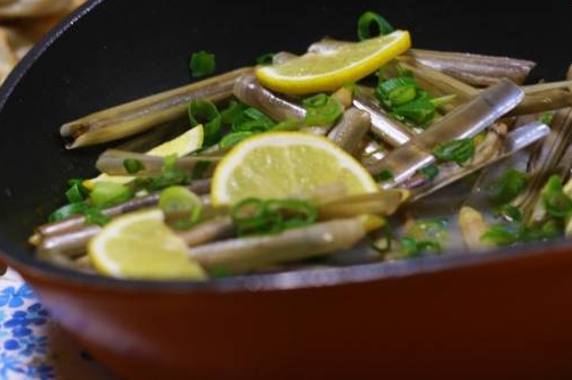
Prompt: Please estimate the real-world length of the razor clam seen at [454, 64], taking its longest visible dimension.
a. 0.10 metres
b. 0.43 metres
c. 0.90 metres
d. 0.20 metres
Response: a.

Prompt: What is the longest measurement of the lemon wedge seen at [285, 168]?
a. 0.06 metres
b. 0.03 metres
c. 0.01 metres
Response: a.

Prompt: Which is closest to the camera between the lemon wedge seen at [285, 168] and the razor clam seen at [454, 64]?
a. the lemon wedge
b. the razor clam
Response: a.

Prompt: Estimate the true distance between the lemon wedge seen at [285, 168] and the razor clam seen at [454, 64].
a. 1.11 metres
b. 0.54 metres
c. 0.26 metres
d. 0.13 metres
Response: d.

